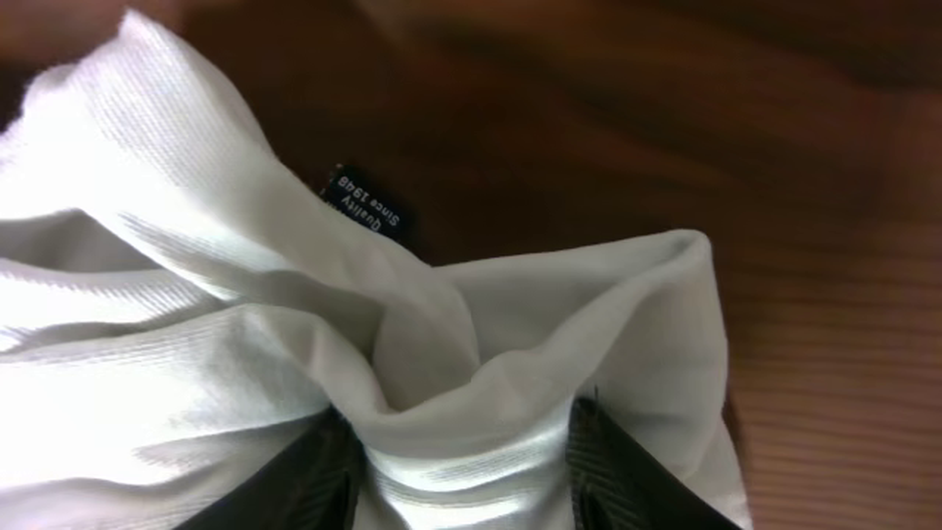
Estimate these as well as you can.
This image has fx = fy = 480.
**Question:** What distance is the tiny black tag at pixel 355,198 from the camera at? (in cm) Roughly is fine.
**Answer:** 9

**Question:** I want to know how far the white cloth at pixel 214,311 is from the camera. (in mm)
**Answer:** 90

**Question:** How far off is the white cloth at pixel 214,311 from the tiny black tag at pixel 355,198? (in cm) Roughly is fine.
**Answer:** 3

